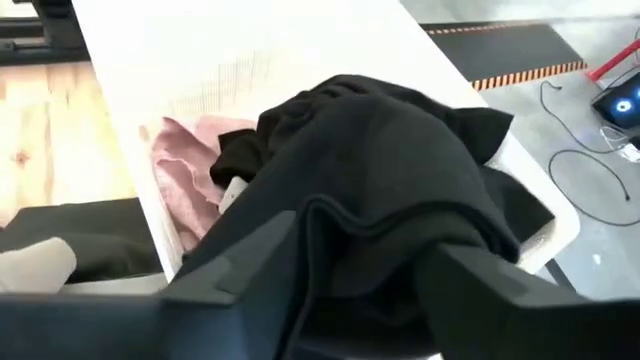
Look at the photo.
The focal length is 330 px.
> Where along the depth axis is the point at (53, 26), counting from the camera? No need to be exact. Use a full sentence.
In camera coordinates, the point at (53, 26) has a depth of 0.42 metres.
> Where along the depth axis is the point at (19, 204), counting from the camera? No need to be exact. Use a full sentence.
In camera coordinates, the point at (19, 204) has a depth of 0.36 metres.
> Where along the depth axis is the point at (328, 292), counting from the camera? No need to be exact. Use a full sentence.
In camera coordinates, the point at (328, 292) has a depth of 0.10 metres.
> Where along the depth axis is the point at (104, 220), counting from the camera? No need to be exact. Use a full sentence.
In camera coordinates, the point at (104, 220) has a depth of 0.36 metres.
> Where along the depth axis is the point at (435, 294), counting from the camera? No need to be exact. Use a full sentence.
In camera coordinates, the point at (435, 294) has a depth of 0.08 metres.
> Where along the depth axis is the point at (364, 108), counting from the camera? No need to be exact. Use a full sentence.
In camera coordinates, the point at (364, 108) has a depth of 0.12 metres.
